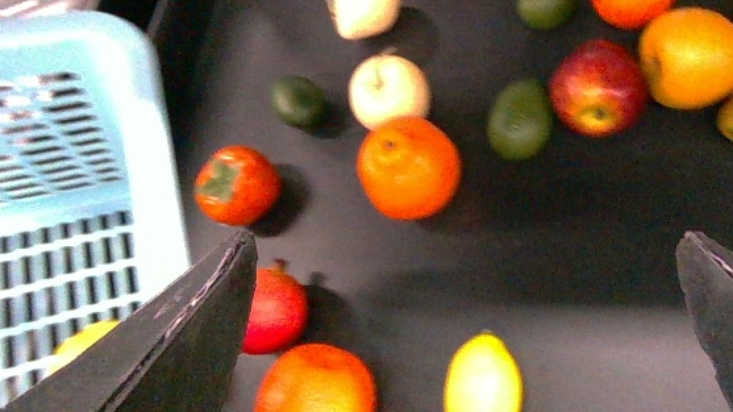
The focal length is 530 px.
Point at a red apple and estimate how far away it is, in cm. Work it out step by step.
Location: (598, 84)
Endpoints: (583, 45), (612, 133)
Size in the image = sqrt((612 - 583)^2 + (133 - 45)^2) = 93 px
True size: about 8.2 cm
Depth = focal length * true size / size in the image = 530 * 8.2 / 93 = 46.7 cm
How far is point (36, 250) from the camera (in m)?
0.39
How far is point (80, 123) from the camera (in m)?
0.33
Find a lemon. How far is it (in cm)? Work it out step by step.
Location: (484, 385)
Endpoints: (445, 387), (521, 387)
Size in the image = 521 - 445 = 76 px
True size: about 5.7 cm
Depth = focal length * true size / size in the image = 530 * 5.7 / 76 = 39.8 cm
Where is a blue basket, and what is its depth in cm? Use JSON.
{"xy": [92, 245], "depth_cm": 41.2}
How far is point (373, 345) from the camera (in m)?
0.47
